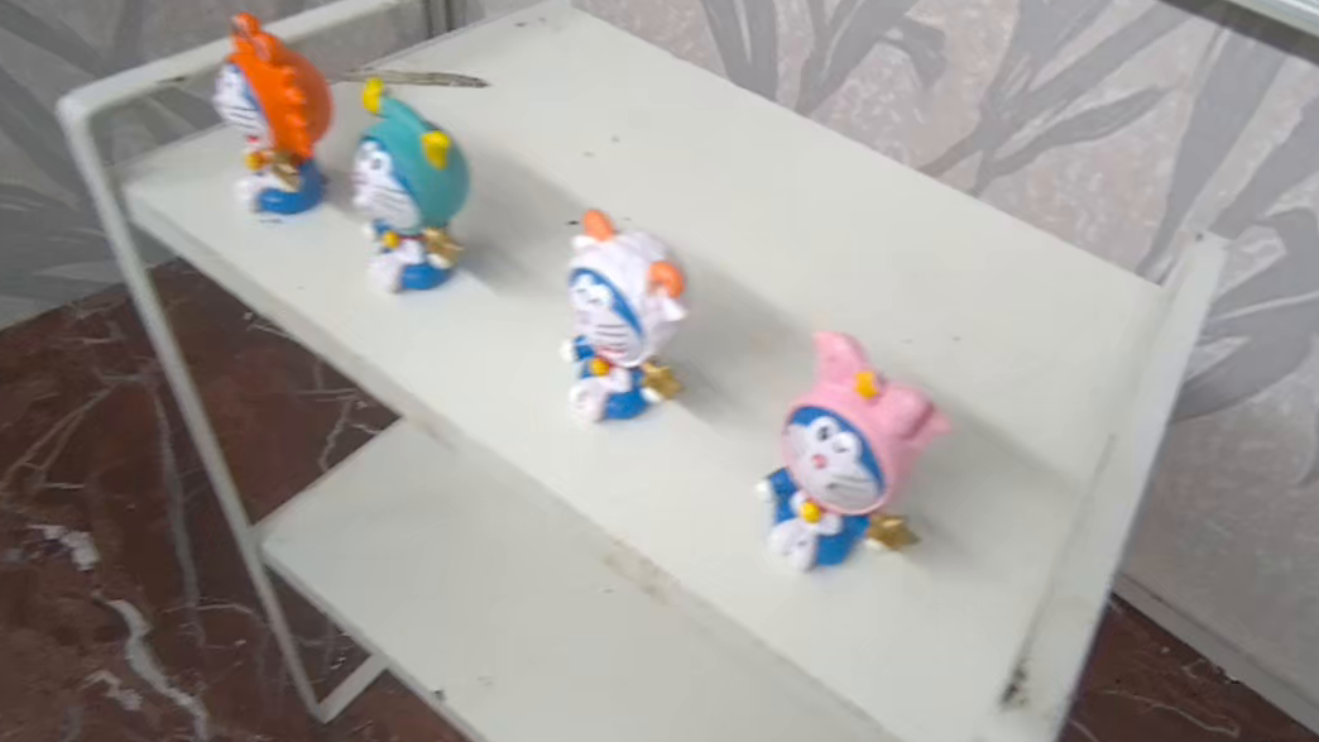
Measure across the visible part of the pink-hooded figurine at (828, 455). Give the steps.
True size: about 2.7 cm
Edge pixels: (782, 438), (904, 483)
Size in the image = sqrt((904 - 782)^2 + (483 - 438)^2) = 130 px
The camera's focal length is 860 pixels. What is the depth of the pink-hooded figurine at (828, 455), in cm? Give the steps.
Distance = focal length * true size / size in the image = 860 * 2.7 / 130 = 17.9 cm
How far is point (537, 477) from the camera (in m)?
0.20
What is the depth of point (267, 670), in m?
0.51
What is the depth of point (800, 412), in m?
0.18
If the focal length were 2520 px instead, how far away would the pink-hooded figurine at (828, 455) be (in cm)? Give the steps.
Distance = focal length * true size / size in the image = 2520 * 2.7 / 130 = 52.3 cm
